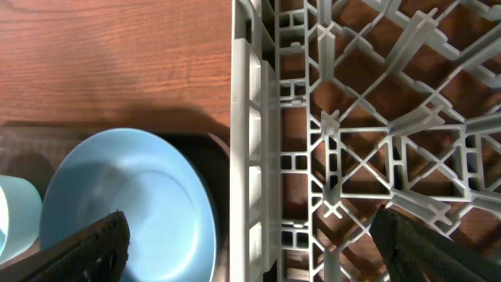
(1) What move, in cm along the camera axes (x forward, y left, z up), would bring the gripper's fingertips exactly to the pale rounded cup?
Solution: (20.4, 27.1, -3.2)
